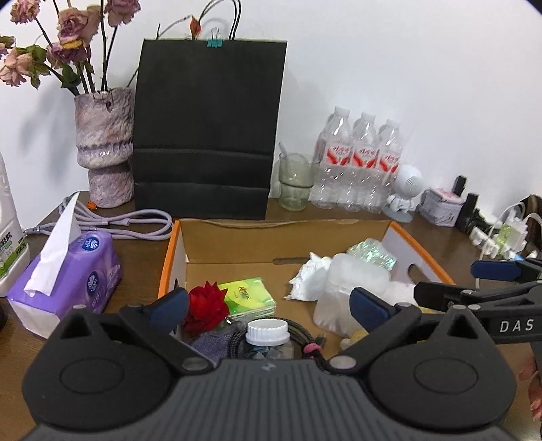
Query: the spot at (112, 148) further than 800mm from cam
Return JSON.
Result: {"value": false}
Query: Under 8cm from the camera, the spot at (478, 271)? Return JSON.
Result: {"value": false}
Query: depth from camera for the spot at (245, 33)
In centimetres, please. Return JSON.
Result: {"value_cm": 39.6}
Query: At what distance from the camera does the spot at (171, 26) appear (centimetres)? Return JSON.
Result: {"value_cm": 33.2}
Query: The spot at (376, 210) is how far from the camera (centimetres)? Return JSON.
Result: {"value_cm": 57.8}
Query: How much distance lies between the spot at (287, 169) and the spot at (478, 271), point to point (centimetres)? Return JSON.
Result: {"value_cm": 41.3}
